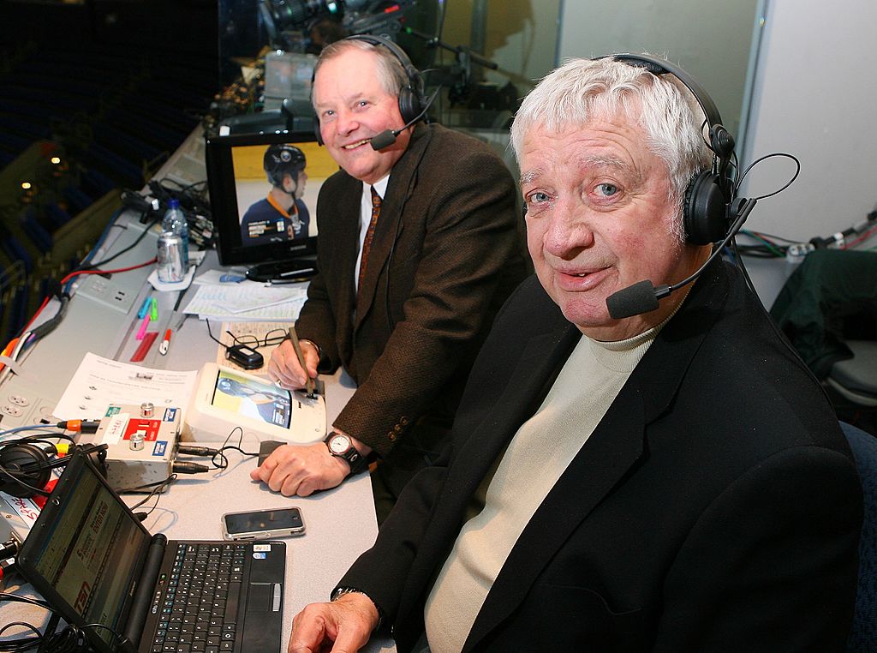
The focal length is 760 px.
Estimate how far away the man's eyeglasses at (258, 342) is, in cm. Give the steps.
Endpoints: (225, 335), (289, 332)
True size ≈ 16.3 cm
Size in pixels = √((289 - 225)² + (335 - 332)²) = 64 px
Depth = focal length · true size / size in pixels = 760 · 16.3 / 64 = 193.6 cm
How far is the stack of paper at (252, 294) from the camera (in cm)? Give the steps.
Endpoints: (193, 293), (301, 308)
True size ≈ 30.9 cm
Size in pixels = √((301 - 193)² + (308 - 293)²) = 109 px
Depth = focal length · true size / size in pixels = 760 · 30.9 / 109 = 215.4 cm
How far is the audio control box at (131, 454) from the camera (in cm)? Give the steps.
Endpoints: (91, 442), (177, 441)
True size ≈ 15.0 cm
Size in pixels = √((177 - 91)² + (442 - 441)²) = 86 px
Depth = focal length · true size / size in pixels = 760 · 15.0 / 86 = 132.6 cm
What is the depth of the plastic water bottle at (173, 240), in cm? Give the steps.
Endpoints: (172, 199), (174, 282)
True size ≈ 27.1 cm
Size in pixels = √((174 - 172)² + (282 - 199)²) = 83 px
Depth = focal length · true size / size in pixels = 760 · 27.1 / 83 = 248.1 cm
